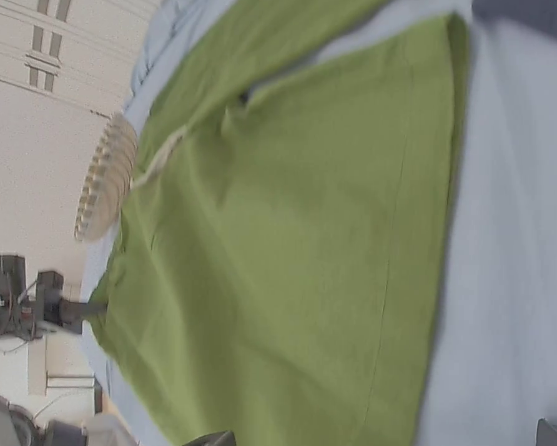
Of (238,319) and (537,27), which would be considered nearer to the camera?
(537,27)

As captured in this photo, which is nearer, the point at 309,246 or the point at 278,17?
the point at 309,246

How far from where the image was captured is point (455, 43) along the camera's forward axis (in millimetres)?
123

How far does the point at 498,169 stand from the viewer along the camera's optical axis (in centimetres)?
9.8

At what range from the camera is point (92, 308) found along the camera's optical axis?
0.43 meters

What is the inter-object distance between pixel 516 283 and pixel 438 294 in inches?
1.13

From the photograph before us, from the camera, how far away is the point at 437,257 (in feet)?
0.35

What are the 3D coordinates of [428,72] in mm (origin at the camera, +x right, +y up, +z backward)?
(62, 70, -129)

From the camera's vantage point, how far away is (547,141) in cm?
8.5

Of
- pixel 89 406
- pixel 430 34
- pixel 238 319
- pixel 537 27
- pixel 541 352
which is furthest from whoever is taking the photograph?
pixel 89 406

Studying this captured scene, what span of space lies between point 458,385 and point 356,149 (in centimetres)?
11.5

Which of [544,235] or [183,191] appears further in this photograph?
[183,191]

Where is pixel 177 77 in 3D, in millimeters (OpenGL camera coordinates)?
(-172, 236, -529)

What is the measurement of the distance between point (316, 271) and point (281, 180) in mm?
65

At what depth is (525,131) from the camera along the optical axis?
0.09m

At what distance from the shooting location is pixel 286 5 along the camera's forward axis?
0.29 m

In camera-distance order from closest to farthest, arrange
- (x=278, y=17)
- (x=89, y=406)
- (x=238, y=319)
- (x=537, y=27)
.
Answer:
1. (x=537, y=27)
2. (x=238, y=319)
3. (x=278, y=17)
4. (x=89, y=406)

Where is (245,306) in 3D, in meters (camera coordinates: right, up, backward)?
(-0.020, -0.048, -0.191)

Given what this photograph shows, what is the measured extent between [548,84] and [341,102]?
10.6 centimetres

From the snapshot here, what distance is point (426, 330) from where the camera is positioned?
10.1 centimetres

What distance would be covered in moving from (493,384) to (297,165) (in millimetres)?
148

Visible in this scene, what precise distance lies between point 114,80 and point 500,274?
2468 millimetres

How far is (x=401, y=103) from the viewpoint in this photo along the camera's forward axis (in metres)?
0.14
